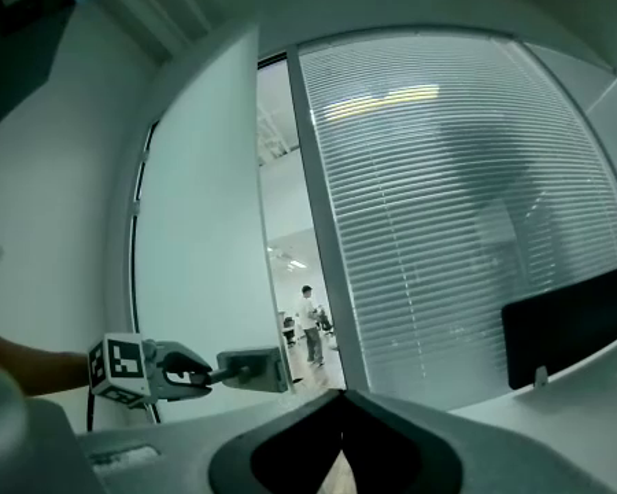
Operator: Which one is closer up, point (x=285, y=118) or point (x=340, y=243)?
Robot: point (x=340, y=243)
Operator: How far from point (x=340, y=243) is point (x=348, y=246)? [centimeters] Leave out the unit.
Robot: 2.4
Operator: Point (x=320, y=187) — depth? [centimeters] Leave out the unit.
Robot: 62.0
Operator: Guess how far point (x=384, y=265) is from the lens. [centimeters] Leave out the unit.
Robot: 52.2
